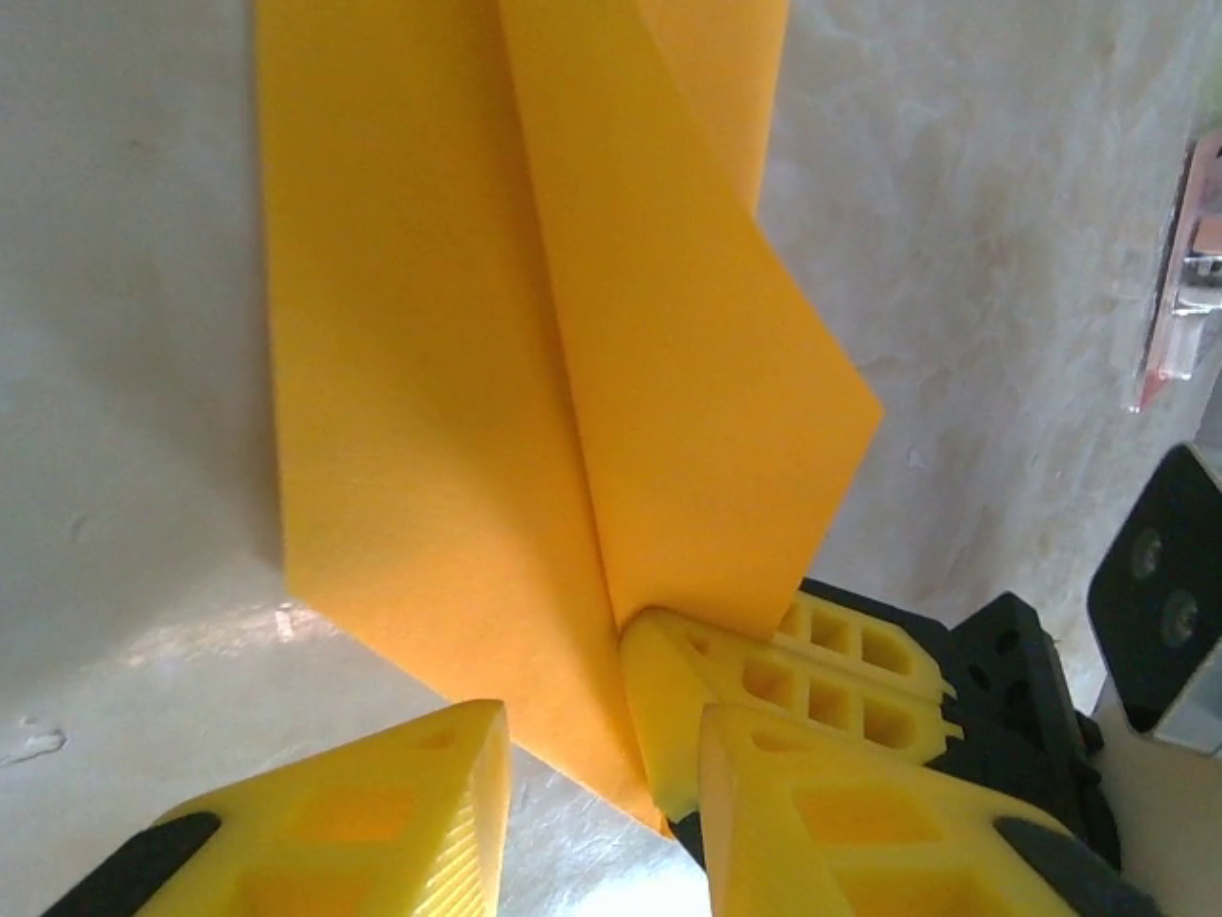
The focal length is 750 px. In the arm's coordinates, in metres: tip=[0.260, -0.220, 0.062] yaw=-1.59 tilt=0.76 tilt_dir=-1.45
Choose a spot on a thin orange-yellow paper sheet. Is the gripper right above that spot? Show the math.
Thin orange-yellow paper sheet: pixel (566, 405)
Spot straight below the gripper: (413, 596)
Offset right in the image ≈ 0.032 m
Offset up in the image ≈ 0.028 m
Image right, in the arm's axes = (cos(yaw), sin(yaw)) = (cos(-1.59), sin(-1.59)) = (-0.019, -1.000)
Image up, in the arm's axes = (-sin(yaw), cos(yaw)) = (1.000, -0.019)
Move = offset right × image right + offset up × image up = 0.032 × (-0.019, -1.000) + 0.028 × (1.000, -0.019) = (0.027, -0.033) m
Target = tip + move = (0.260, -0.220) + (0.027, -0.033) = (0.287, -0.253) m
Distance to move = √(0.027² + (-0.033)²) = 0.043 m
Lined up (within 0.02 m)? 0.043 ≥ 0.02, so no
